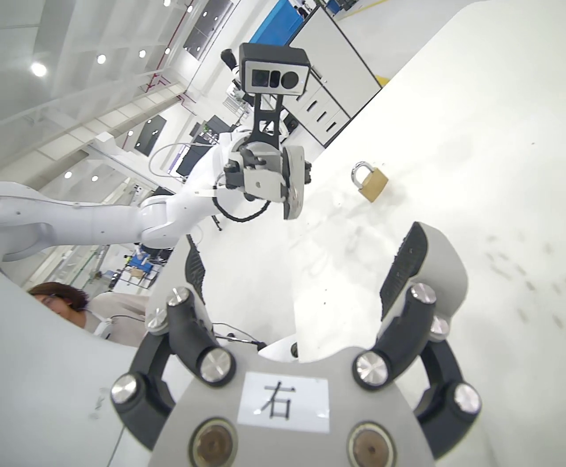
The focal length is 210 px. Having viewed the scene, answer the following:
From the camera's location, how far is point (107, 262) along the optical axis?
14.277 ft

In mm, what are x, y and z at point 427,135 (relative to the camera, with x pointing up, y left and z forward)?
(129, -205, 300)

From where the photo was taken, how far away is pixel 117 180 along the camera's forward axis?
4276 mm

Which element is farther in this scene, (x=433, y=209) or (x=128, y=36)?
(x=128, y=36)

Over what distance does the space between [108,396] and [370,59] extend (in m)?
3.188

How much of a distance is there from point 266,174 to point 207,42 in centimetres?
632.5

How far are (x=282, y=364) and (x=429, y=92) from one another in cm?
45.0

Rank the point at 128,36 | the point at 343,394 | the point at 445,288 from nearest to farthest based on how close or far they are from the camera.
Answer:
the point at 343,394
the point at 445,288
the point at 128,36

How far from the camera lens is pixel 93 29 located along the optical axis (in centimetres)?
271.3

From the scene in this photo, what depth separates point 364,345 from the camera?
234 mm

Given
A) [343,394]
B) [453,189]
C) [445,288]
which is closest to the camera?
[343,394]

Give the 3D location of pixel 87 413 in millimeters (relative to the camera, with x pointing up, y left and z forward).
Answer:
(-243, 257, 237)

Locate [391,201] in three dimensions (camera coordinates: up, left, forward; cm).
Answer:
(3.4, -14.9, 29.9)

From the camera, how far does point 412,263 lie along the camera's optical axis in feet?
0.268

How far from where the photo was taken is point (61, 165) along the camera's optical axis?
3.226 metres

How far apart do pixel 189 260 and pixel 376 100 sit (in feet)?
1.746

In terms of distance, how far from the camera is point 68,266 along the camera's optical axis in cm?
395.5

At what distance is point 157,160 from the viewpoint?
4793mm

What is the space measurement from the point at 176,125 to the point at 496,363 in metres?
6.111

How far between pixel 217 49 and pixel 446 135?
19.952 ft

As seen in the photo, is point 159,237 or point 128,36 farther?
point 128,36

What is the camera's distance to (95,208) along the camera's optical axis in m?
0.395

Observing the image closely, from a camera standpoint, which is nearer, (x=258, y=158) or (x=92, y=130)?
(x=258, y=158)
